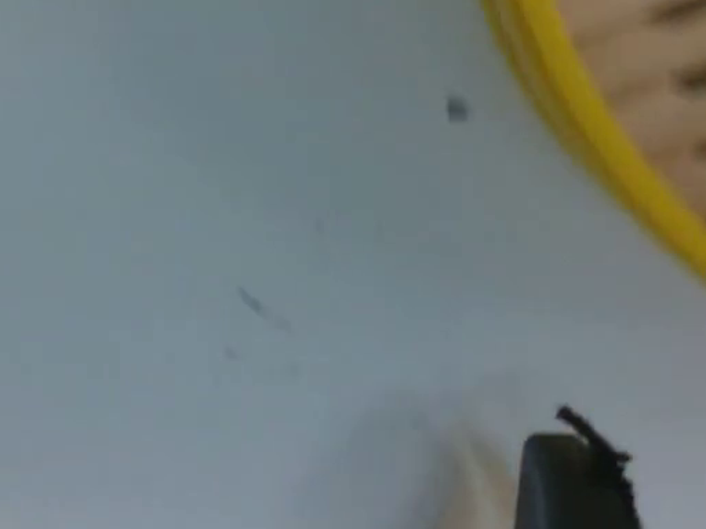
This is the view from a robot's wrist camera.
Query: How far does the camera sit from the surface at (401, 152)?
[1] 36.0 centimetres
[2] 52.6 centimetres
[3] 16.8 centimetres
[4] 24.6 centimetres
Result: [4] 24.6 centimetres
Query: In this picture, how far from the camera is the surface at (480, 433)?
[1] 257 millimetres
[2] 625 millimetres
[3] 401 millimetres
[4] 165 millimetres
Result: [1] 257 millimetres
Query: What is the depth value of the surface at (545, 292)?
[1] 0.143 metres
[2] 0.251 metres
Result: [2] 0.251 metres
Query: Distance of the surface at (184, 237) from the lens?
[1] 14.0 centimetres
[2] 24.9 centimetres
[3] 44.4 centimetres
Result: [2] 24.9 centimetres
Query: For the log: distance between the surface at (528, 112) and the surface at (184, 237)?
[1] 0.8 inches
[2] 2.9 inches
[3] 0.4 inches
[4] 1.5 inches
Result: [2] 2.9 inches
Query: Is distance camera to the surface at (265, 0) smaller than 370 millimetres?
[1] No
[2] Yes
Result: [2] Yes
